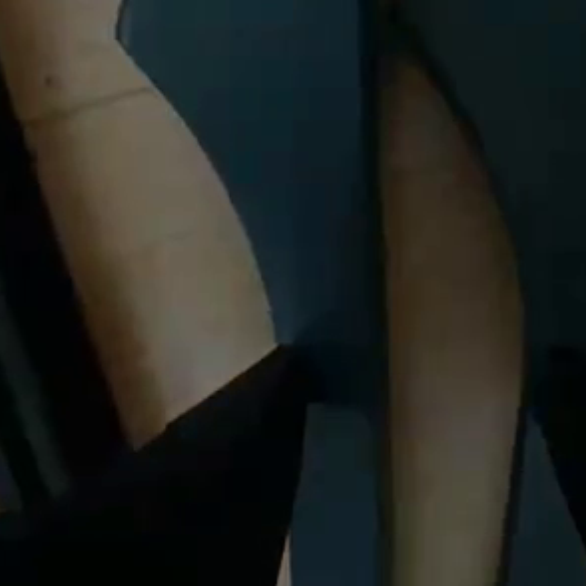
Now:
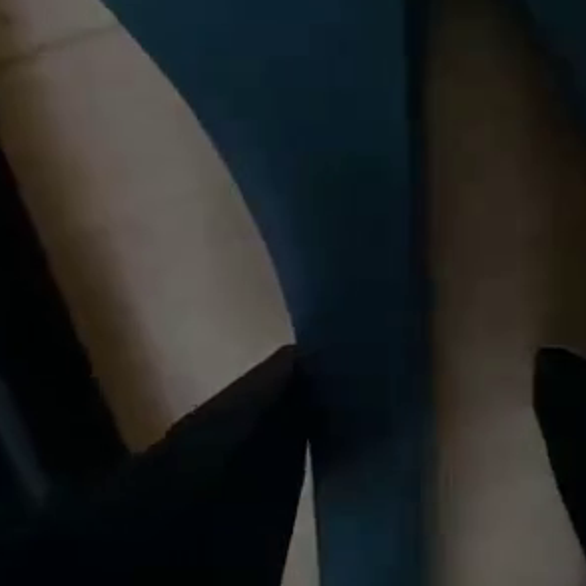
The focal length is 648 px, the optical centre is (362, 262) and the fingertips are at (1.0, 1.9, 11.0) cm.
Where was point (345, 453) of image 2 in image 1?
[320, 436]
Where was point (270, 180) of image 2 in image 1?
[261, 215]
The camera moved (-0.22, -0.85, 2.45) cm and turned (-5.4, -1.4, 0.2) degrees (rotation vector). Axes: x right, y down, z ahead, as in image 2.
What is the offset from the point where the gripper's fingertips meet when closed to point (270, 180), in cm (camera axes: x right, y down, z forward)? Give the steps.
Same point in image 1: (261, 215)
Lens distortion: small
Without the rotation = (261, 215) rotated by (5.4, 1.4, -0.2) degrees = (276, 154)
Disparity in y = 154 − 180 = -26 px
Pixels from centre = 154 − 262 = -108 px
Depth = (focal length × move down − pixels from centre × move ahead) ÷ disparity = (648 × (-0.85) − (-108) × 2.45) ÷ (-26) = (-550.8 − (-264.6)) ÷ (-26) = -286.2 ÷ (-26) = 11.0 cm
Right of the camera = (x − centre x) × depth ÷ focal length = (270 − 362) × 11.0 ÷ 648 = -1.6 cm
Down from the camera = (y − centre y) × depth ÷ focal length = (180 − 262) × 11.0 ÷ 648 = -1.4 cm
Offset = (right, down, depth) − fingertips = (-1.6, -1.4, 11.0) − (1.0, 1.9, 11.0) = (-2.6, -3.3, 0.0) cm
Between the fingers? no
